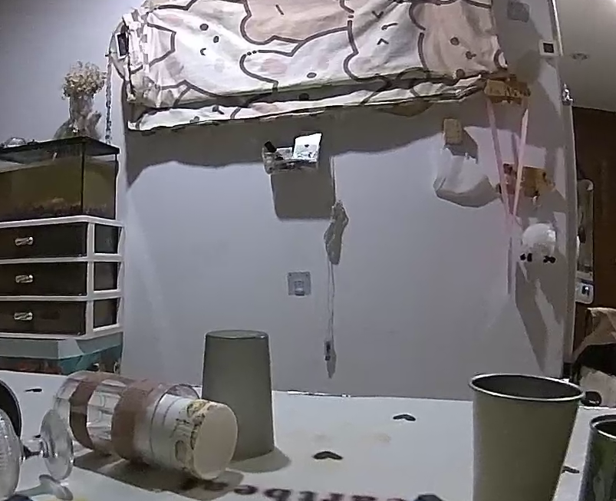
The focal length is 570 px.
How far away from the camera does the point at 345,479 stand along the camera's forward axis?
463 millimetres

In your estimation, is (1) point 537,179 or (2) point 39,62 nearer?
(1) point 537,179

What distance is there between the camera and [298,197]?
1.409 meters

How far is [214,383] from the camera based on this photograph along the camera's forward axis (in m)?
0.523

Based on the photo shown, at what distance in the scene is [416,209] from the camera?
1.362 m

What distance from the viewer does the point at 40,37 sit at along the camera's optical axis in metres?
1.541

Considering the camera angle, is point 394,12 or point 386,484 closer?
point 386,484

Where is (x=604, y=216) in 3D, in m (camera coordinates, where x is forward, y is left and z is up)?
(3.226, -1.837, 0.281)

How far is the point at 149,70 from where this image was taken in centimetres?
143.1

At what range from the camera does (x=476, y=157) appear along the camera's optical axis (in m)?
1.336

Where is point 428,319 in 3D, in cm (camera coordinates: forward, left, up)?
(135.1, -29.0, -15.8)

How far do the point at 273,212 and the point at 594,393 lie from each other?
0.905m

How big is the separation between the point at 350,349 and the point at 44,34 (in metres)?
1.287

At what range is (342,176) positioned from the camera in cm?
139.5

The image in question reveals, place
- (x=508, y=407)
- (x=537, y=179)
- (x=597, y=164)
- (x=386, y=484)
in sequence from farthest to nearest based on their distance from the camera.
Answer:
(x=597, y=164) > (x=537, y=179) > (x=386, y=484) > (x=508, y=407)

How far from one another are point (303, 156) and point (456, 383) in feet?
2.147

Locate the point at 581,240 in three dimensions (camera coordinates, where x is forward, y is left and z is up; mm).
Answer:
(3249, -1678, 124)

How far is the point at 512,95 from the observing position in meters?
1.290

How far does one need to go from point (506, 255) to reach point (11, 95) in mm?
1465

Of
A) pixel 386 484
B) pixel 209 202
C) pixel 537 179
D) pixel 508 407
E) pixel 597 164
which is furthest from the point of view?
pixel 597 164

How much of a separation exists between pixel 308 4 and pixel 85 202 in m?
0.754

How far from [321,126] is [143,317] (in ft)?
2.219

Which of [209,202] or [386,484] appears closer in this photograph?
[386,484]
